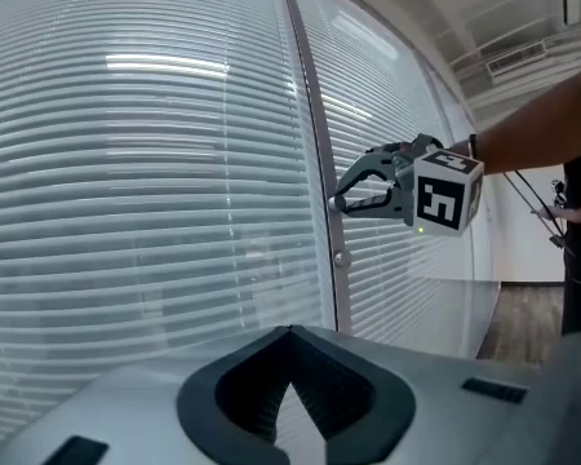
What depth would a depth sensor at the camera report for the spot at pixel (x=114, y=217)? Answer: 18.3 cm.
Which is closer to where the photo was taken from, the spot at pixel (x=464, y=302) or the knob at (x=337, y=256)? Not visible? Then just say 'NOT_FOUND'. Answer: The knob at (x=337, y=256).
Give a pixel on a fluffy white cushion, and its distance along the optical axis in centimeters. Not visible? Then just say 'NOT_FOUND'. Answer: NOT_FOUND
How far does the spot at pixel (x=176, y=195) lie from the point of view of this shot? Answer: 22.6 cm.
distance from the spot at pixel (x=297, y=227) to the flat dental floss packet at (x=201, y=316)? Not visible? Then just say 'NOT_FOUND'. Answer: NOT_FOUND
